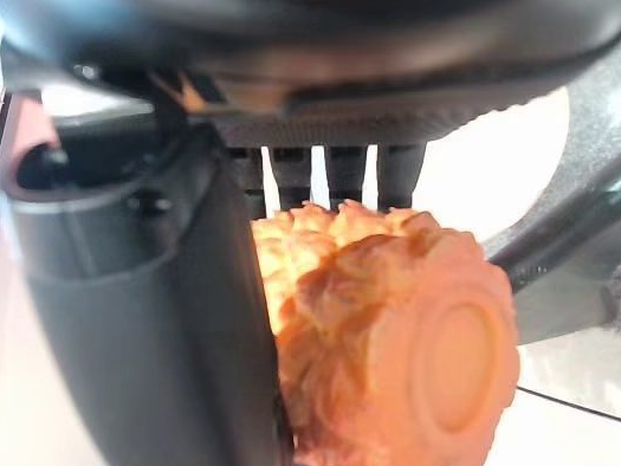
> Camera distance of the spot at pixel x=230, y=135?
76 millimeters
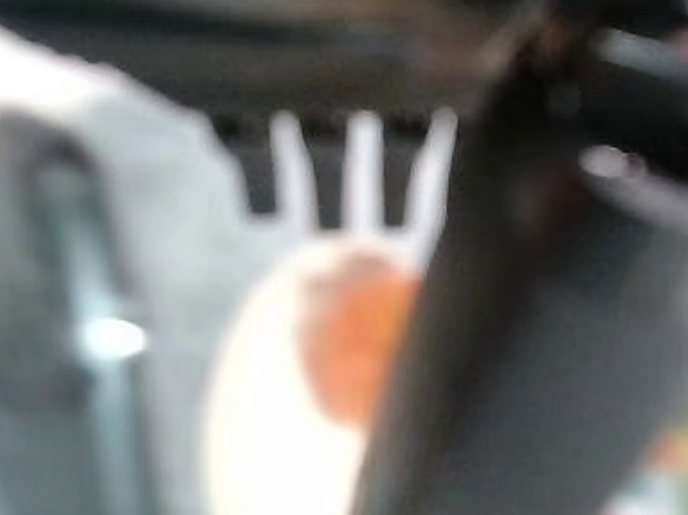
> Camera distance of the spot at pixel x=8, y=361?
174 millimeters
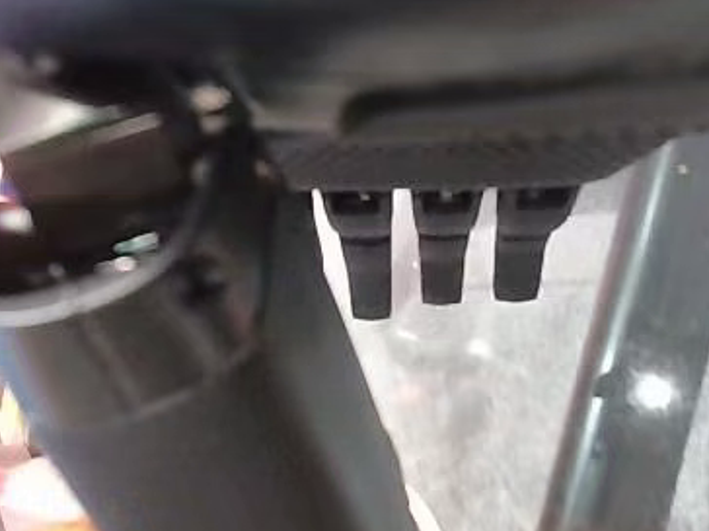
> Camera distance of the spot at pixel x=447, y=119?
55 millimeters
